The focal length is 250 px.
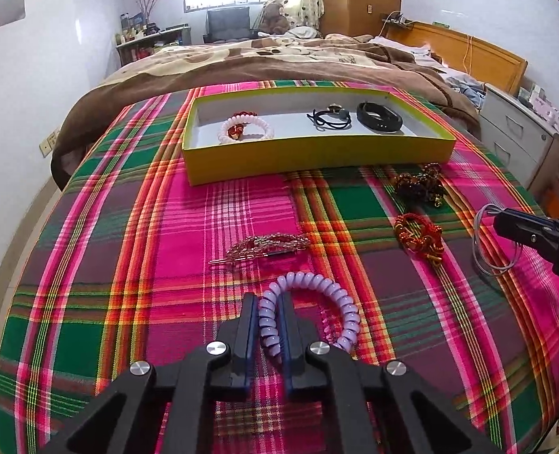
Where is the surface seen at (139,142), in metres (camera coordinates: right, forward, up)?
(-0.172, 0.260, 0.107)

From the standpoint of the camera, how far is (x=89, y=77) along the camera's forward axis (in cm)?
131.1

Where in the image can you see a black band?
(380, 116)

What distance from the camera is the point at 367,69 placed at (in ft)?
2.672

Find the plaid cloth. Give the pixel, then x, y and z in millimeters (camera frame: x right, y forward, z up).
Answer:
(143, 235), at (-97, 159, -6)

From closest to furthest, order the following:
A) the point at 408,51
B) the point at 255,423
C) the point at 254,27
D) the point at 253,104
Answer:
the point at 255,423
the point at 253,104
the point at 408,51
the point at 254,27

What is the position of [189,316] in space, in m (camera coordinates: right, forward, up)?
(-0.048, 0.122, -0.048)

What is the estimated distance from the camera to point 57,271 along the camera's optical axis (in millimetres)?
131

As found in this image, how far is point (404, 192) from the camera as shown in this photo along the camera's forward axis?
18.6 cm

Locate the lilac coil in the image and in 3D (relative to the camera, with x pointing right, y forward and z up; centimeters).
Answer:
[312,308], at (1.8, 12.8, -4.4)

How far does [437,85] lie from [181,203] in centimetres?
115.3

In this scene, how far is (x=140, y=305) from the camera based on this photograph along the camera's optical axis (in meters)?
0.124

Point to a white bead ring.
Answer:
[245,127]

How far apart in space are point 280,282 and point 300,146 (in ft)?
0.363

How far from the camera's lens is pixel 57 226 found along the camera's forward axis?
160 mm

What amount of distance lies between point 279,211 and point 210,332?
96 millimetres

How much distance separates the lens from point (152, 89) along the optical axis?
24.18 inches

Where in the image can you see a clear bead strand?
(264, 248)

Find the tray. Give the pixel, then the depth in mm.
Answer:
(312, 154), 198 mm

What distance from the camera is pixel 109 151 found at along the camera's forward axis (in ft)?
0.808

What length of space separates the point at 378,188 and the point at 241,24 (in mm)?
2847

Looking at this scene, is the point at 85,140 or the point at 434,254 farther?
the point at 85,140

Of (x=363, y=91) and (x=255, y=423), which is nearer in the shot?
(x=255, y=423)
